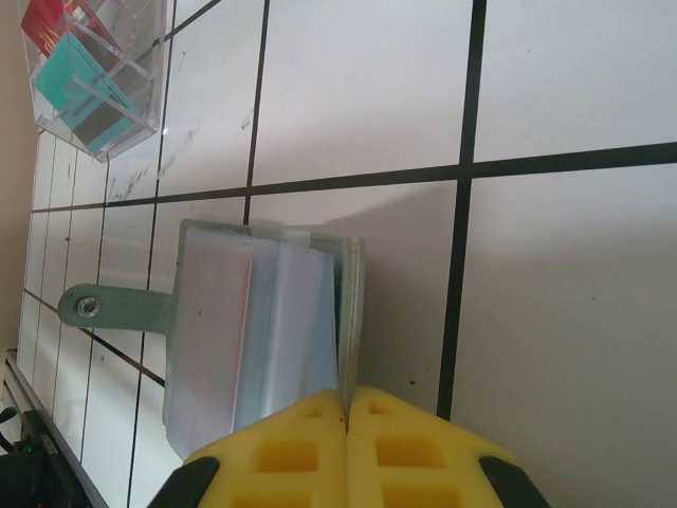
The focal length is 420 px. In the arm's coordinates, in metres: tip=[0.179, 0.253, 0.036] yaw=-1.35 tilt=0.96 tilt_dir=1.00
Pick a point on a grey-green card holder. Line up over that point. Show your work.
Grey-green card holder: pixel (264, 328)
Where the gripper would land: (418, 396)
Error right in the image ≈ -0.042 m
Error up in the image ≈ 0.019 m
Image right, in the arm's axes = (cos(yaw), sin(yaw)) = (cos(-1.35), sin(-1.35)) = (0.219, -0.976)
Image up, in the arm's axes = (-sin(yaw), cos(yaw)) = (0.976, 0.219)
Move = error right × image right + error up × image up = -0.042 × (0.219, -0.976) + 0.019 × (0.976, 0.219) = (0.009, 0.045) m
Target = tip + move = (0.179, 0.253) + (0.009, 0.045) = (0.188, 0.298) m
Distance to move = √(0.009² + 0.045²) = 0.046 m
Lined up to begin with (within 0.02 m)? 0.046 ≥ 0.02, so no
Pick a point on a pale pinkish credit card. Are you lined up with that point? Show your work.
Pale pinkish credit card: pixel (217, 318)
Where the gripper would land: (418, 396)
Error right in the image ≈ -0.071 m
Error up in the image ≈ 0.023 m
Image right, in the arm's axes = (cos(yaw), sin(yaw)) = (cos(-1.35), sin(-1.35)) = (0.219, -0.976)
Image up, in the arm's axes = (-sin(yaw), cos(yaw)) = (0.976, 0.219)
Move = error right × image right + error up × image up = -0.071 × (0.219, -0.976) + 0.023 × (0.976, 0.219) = (0.007, 0.074) m
Target = tip + move = (0.179, 0.253) + (0.007, 0.074) = (0.186, 0.327) m
Distance to move = √(0.007² + 0.074²) = 0.074 m
Lined up (within 0.02 m)? 0.074 ≥ 0.02, so no
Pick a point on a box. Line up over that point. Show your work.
Box: pixel (90, 74)
Where the gripper would land: (418, 396)
Error right in the image ≈ -0.178 m
Error up in the image ≈ 0.160 m
Image right, in the arm's axes = (cos(yaw), sin(yaw)) = (cos(-1.35), sin(-1.35)) = (0.219, -0.976)
Image up, in the arm's axes = (-sin(yaw), cos(yaw)) = (0.976, 0.219)
Move = error right × image right + error up × image up = -0.178 × (0.219, -0.976) + 0.160 × (0.976, 0.219) = (0.117, 0.209) m
Target = tip + move = (0.179, 0.253) + (0.117, 0.209) = (0.296, 0.462) m
Distance to move = √(0.117² + 0.209²) = 0.240 m
Lined up to begin with (within 0.02 m)? 0.240 ≥ 0.02, so no
